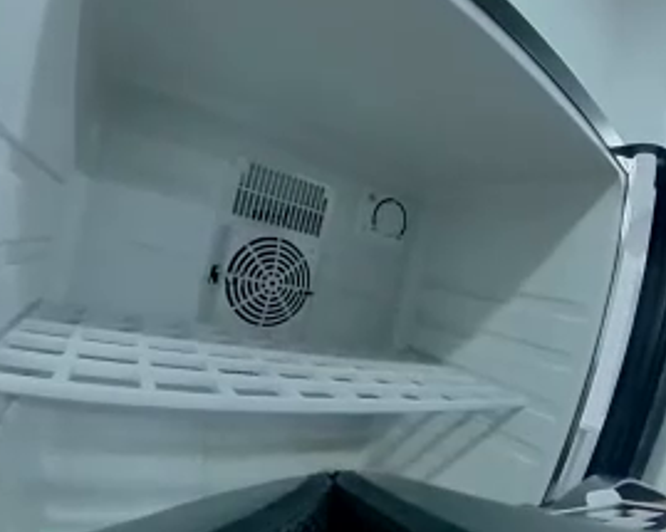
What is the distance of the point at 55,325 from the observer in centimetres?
18.3

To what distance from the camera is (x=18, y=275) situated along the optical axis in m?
0.15

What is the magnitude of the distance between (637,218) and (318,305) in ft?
0.95

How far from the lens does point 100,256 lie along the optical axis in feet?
0.86

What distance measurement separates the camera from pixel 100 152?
257mm

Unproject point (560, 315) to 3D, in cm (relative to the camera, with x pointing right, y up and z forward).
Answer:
(18.8, -3.8, 28.0)

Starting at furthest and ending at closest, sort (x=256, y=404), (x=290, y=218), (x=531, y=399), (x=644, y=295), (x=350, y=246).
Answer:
(x=350, y=246) > (x=290, y=218) > (x=531, y=399) > (x=644, y=295) > (x=256, y=404)

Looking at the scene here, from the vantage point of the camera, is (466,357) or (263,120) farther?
(466,357)

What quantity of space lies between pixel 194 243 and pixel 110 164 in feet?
0.30

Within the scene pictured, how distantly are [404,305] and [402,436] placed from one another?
149mm

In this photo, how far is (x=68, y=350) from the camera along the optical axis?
0.15 meters

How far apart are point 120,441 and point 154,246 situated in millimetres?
175

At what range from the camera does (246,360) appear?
8.59 inches

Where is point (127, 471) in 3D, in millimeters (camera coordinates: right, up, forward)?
(-186, -184, 281)

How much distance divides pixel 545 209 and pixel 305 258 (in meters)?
0.22

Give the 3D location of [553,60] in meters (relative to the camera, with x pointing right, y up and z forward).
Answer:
(0.127, 0.121, 0.188)

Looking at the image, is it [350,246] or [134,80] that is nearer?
[134,80]

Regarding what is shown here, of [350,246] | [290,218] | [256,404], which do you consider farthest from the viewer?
[350,246]

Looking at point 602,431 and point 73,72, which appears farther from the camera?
point 602,431

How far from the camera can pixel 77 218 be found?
9.91 inches

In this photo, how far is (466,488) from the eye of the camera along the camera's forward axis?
0.31 meters

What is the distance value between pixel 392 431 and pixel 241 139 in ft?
1.14

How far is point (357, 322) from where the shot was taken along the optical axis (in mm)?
393
